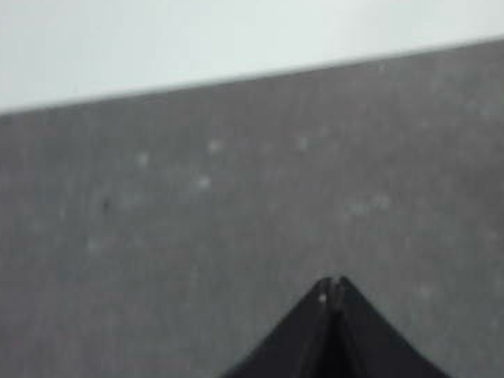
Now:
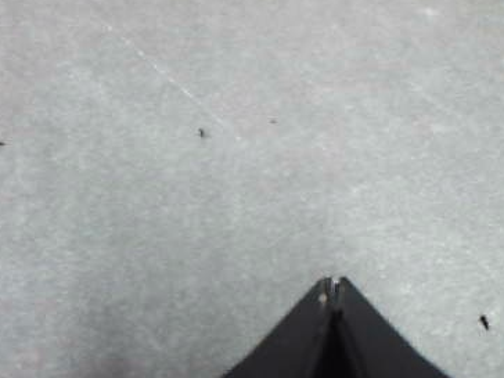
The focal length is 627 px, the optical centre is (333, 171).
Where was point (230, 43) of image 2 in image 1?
hidden
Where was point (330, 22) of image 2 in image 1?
hidden
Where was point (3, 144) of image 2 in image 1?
out of view
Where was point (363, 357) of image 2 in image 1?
on the gripper
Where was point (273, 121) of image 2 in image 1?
out of view
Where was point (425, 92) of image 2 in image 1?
hidden
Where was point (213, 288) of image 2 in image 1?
out of view
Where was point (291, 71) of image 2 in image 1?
hidden
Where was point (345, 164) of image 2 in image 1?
out of view
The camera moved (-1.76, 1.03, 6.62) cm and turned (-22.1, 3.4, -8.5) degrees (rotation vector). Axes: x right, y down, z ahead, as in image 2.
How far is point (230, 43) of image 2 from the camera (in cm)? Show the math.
Match in image 1: hidden, so can't triangulate
Depth ≈ 27.7 cm
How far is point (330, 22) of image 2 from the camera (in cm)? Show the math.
Match in image 1: hidden, so can't triangulate
Depth ≈ 29.4 cm
